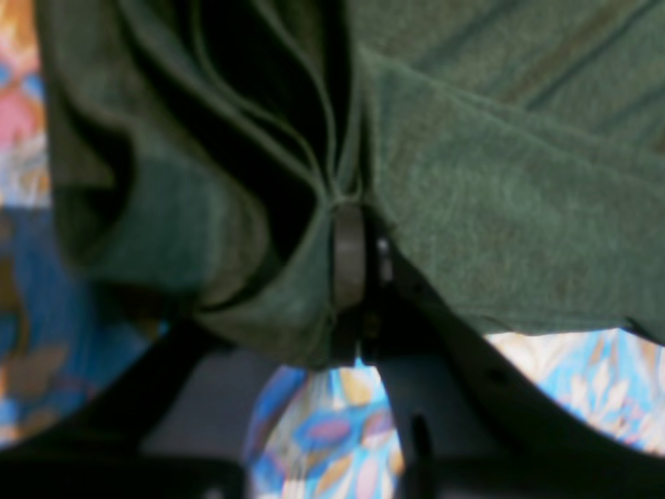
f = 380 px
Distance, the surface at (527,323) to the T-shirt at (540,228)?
39mm.

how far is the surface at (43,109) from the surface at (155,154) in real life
28mm.

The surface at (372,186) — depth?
121mm.

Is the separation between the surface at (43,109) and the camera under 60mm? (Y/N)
N.

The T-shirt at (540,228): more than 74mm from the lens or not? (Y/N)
Y.

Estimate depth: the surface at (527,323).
154mm.

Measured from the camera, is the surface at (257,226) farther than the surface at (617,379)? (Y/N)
N.

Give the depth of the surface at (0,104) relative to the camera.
91mm.

